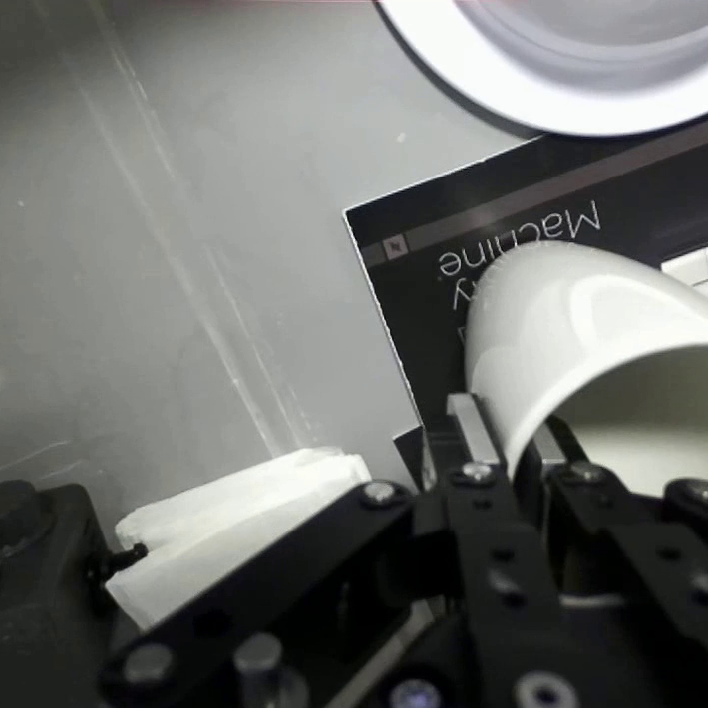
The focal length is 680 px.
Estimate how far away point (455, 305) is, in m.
0.237
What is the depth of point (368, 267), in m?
0.231
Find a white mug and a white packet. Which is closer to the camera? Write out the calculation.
White mug: pixel (577, 309), depth ≈ 16.5 cm
White packet: pixel (247, 524), depth ≈ 23.6 cm
Depths: 16.5 < 23.6
Answer: white mug
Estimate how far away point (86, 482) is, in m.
0.258
